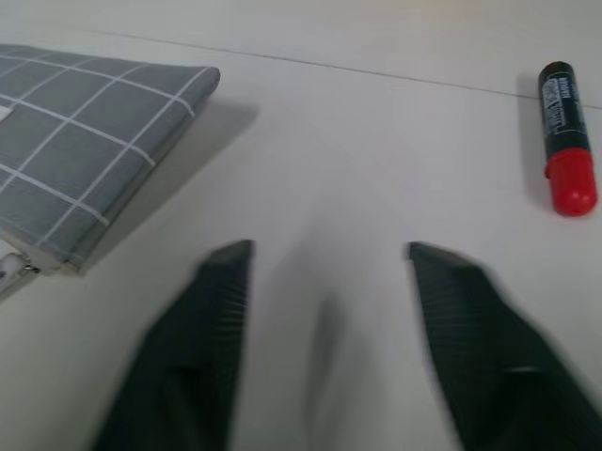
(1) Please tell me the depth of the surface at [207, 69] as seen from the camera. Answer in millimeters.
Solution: 210 mm
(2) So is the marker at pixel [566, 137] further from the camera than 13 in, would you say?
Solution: nope
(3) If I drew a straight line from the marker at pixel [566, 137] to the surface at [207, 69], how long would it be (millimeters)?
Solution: 197 mm
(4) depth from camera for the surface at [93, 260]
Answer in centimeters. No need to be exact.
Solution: 17 cm
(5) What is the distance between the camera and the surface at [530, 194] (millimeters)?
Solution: 186 mm
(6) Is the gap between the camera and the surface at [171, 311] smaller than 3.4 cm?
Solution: nope
